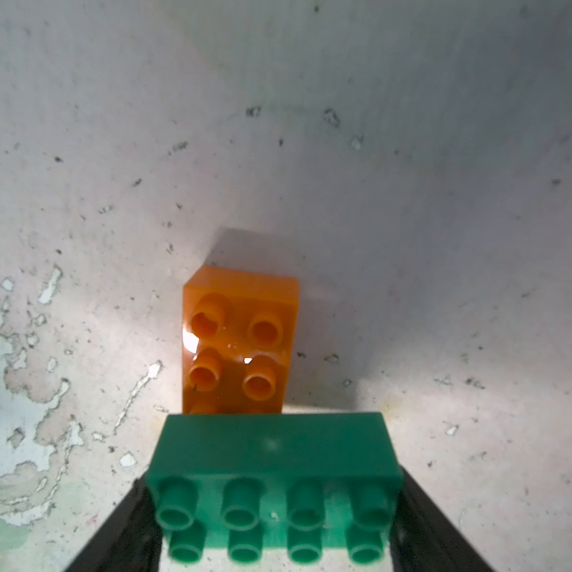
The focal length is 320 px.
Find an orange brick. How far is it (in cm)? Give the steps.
Pixel: (238, 306)
Edges: (183, 338), (292, 342)
Apparent size = sqrt((292 - 183)^2 + (342 - 338)^2) = 109 px
Real size: about 3.0 cm
Distance = focal length * real size / apparent size = 320 * 3.0 / 109 = 8.8 cm
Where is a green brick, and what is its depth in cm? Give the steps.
Pixel: (257, 483)
Edges: (150, 490), (399, 488)
Apparent size = sqrt((399 - 150)^2 + (490 - 488)^2) = 249 px
Real size: about 5.9 cm
Distance = focal length * real size / apparent size = 320 * 5.9 / 249 = 7.6 cm
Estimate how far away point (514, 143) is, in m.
0.087
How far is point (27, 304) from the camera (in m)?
0.122
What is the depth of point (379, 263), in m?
0.102
